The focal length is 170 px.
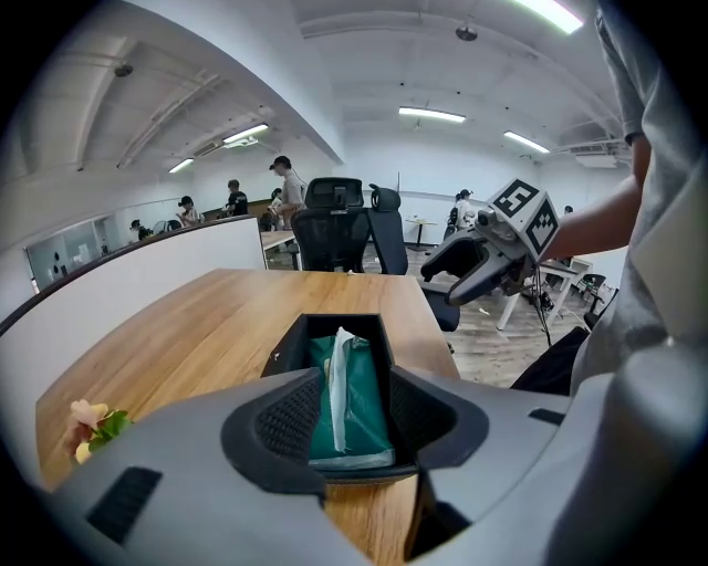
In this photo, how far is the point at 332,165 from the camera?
370.4cm

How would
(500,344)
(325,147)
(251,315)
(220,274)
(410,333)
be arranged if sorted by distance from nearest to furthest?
(410,333) < (251,315) < (220,274) < (500,344) < (325,147)

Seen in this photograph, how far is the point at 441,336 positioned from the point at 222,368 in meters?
0.453

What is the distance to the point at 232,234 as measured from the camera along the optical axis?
2.899 ft

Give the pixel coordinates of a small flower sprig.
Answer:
[92,427]

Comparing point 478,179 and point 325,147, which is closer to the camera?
point 325,147

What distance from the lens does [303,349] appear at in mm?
221

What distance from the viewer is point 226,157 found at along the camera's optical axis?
360.1cm

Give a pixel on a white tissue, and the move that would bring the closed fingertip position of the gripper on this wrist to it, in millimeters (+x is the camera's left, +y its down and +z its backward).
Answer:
[337, 383], offset (23, 44, -41)

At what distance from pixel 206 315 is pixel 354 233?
34.24 inches

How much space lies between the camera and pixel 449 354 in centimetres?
29.0

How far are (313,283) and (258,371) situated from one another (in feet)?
1.236

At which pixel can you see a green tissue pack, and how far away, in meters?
(356,405), 0.135 meters

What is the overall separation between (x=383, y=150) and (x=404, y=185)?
1.000 metres

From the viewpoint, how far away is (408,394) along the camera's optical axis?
0.276ft

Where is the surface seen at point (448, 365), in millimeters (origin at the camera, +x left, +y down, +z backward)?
(-174, 149, -266)

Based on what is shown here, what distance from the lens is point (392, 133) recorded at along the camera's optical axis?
317.8 centimetres

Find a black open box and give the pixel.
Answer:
(337,332)

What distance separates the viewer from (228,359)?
26.9 centimetres

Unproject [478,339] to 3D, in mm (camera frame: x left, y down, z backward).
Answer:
(-1139, 508, -1281)

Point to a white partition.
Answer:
(134, 275)

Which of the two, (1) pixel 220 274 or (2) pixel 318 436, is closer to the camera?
(2) pixel 318 436
